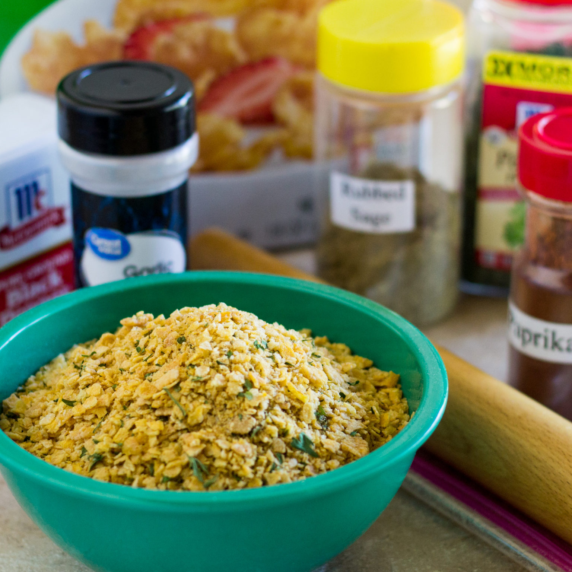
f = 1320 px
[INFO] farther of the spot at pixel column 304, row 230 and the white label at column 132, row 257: The spot at pixel column 304, row 230.
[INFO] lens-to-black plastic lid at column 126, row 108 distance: 0.438 m.
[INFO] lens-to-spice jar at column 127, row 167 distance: 0.449 m.
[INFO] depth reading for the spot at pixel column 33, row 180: 0.493 m.
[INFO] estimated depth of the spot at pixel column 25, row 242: 0.501 m.
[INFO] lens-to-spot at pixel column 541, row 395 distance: 0.462 m.
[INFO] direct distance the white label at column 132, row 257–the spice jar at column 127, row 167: 0.036 m.
